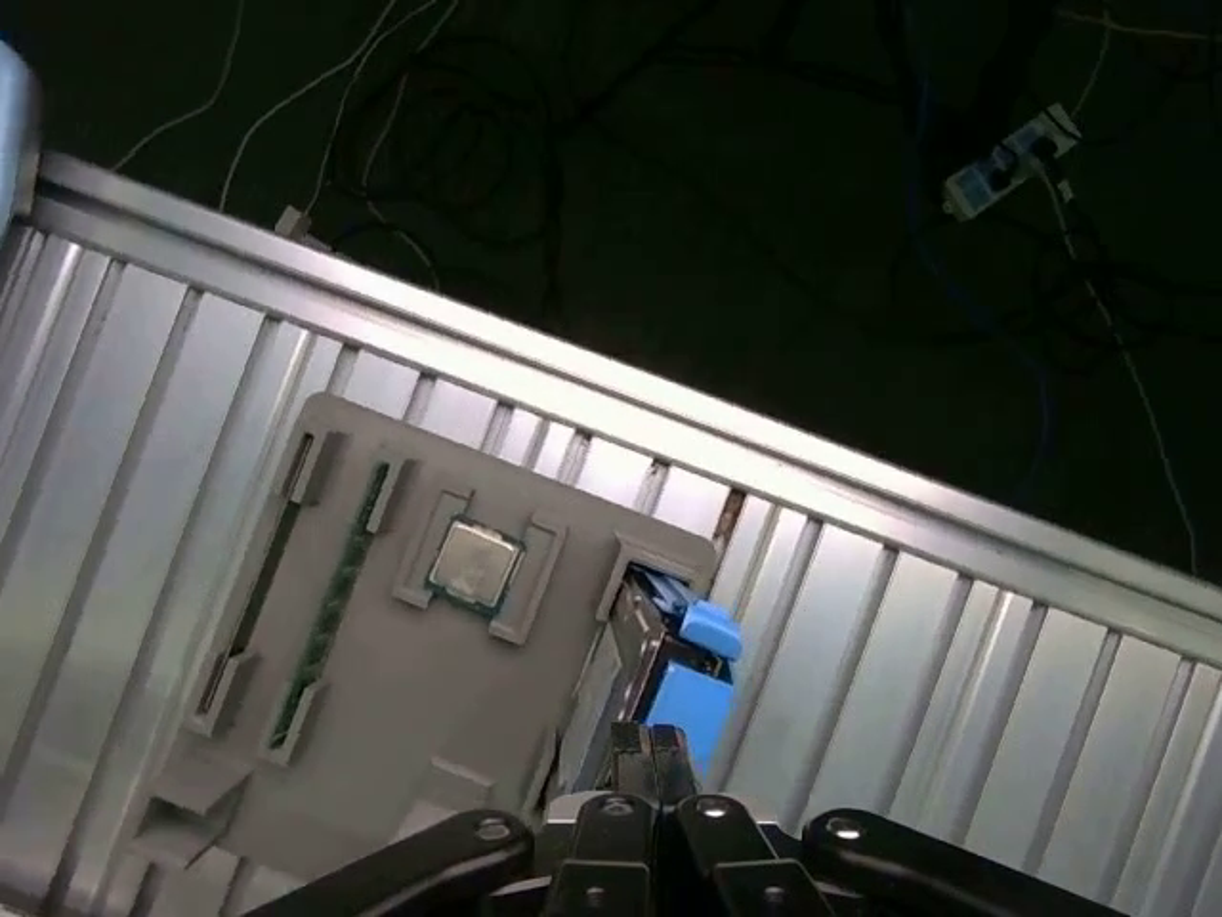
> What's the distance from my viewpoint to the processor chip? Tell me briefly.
Around 34.4 centimetres.
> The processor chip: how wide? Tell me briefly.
Best guess: 3.4 centimetres.
